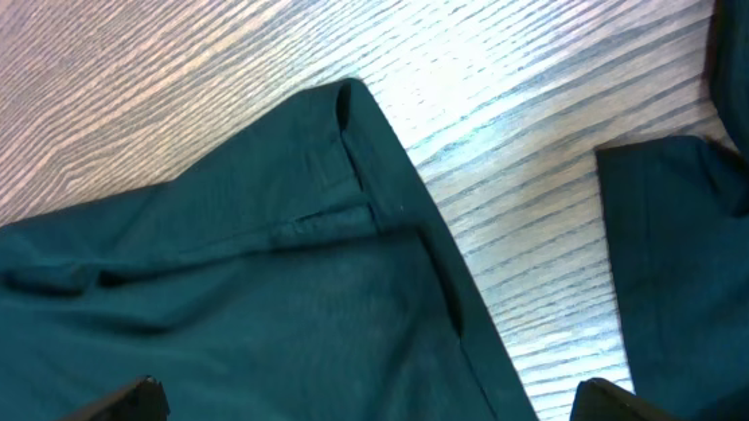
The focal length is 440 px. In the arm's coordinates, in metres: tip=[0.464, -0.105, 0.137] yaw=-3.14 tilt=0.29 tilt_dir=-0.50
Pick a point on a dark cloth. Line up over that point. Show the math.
Dark cloth: pixel (702, 202)
Where the gripper would land: (440, 233)
Offset right in the image ≈ 0.112 m
Offset up in the image ≈ 0.024 m
Image right, in the arm's axes = (cos(yaw), sin(yaw)) = (cos(-3.14), sin(-3.14)) = (-1.000, -0.002)
Image up, in the arm's axes = (-sin(yaw), cos(yaw)) = (0.002, -1.000)
Move = offset right × image right + offset up × image up = 0.112 × (-1.000, -0.002) + 0.024 × (0.002, -1.000) = (-0.112, -0.024) m
New position = tip + move = (0.464, -0.105) + (-0.112, -0.024) = (0.352, -0.129) m
Distance to move = √((-0.112)² + (-0.024)²) = 0.115 m
Already lined up (within 0.02 m)? 0.115 ≥ 0.02, so no
